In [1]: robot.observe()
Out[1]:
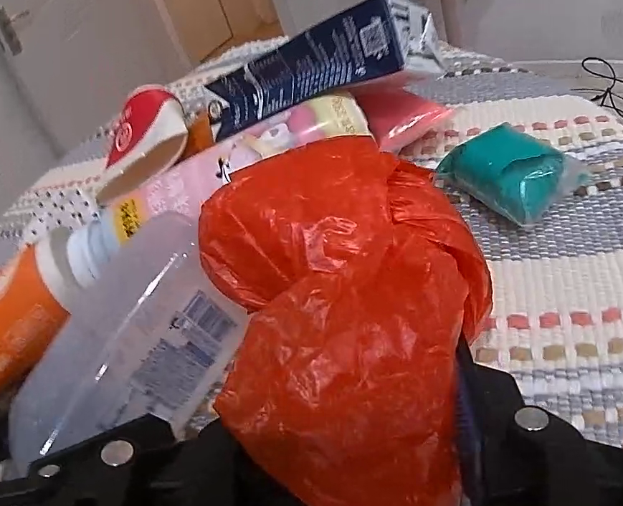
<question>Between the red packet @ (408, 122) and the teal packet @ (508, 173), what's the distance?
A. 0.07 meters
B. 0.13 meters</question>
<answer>A. 0.07 meters</answer>
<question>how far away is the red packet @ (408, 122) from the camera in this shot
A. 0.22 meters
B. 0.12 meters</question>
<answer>A. 0.22 meters</answer>
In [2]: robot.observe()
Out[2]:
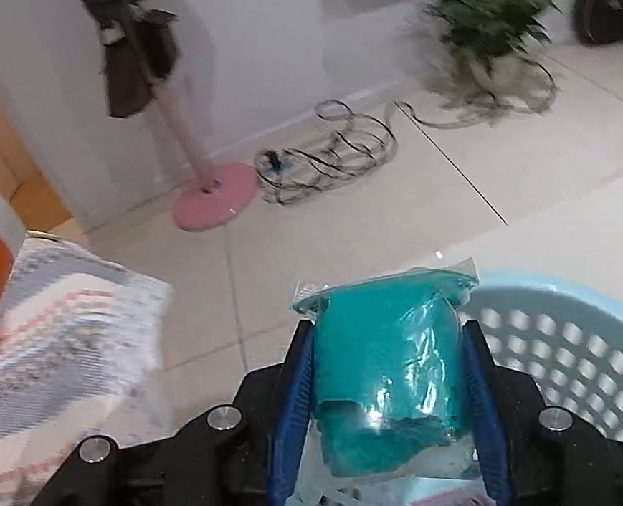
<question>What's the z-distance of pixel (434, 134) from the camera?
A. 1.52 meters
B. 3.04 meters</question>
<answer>A. 1.52 meters</answer>
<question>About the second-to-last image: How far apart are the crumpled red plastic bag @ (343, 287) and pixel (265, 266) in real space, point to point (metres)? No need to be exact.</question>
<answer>0.03 meters</answer>
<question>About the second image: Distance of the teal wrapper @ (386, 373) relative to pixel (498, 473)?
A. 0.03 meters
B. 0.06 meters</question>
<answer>A. 0.03 meters</answer>
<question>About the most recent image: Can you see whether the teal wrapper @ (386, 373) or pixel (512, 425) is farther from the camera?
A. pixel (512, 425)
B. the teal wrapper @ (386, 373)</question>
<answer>B. the teal wrapper @ (386, 373)</answer>
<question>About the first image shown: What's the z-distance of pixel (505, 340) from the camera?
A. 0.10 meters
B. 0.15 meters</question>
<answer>B. 0.15 meters</answer>
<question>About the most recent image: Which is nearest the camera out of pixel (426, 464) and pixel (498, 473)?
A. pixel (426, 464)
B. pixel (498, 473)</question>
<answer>B. pixel (498, 473)</answer>
